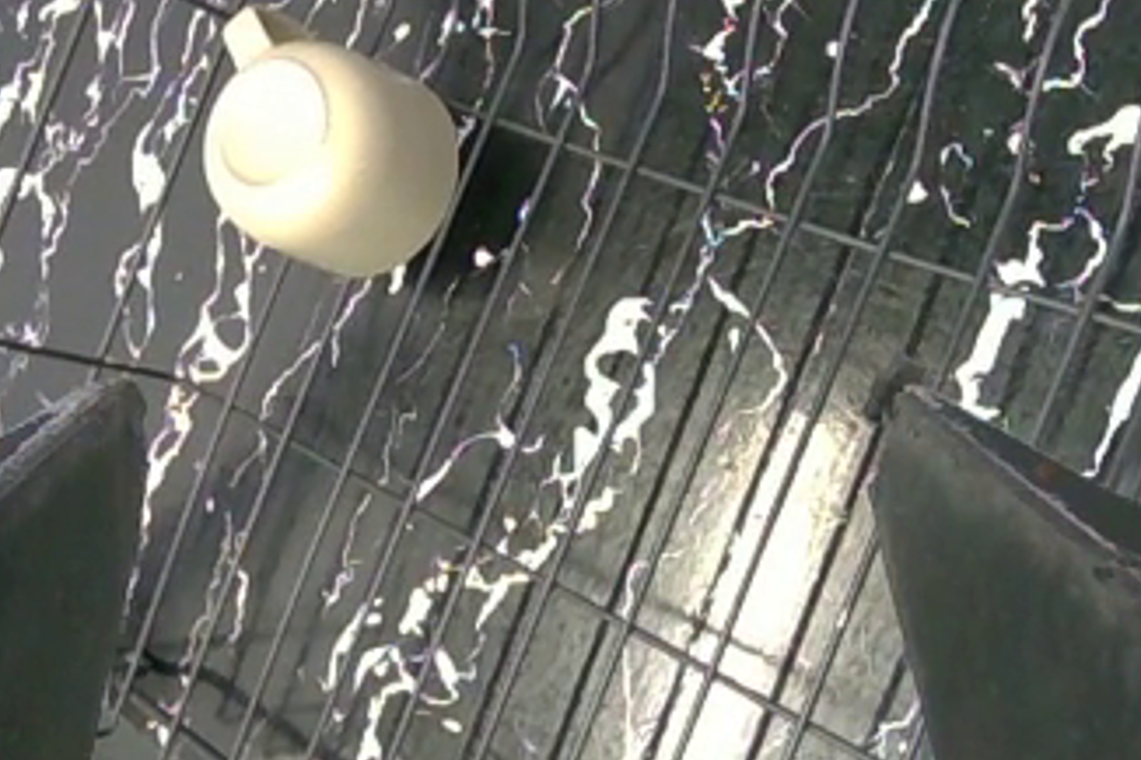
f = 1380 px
- distance camera to the beige handled mug: 38 centimetres
- the beige handled mug width across: 7 centimetres
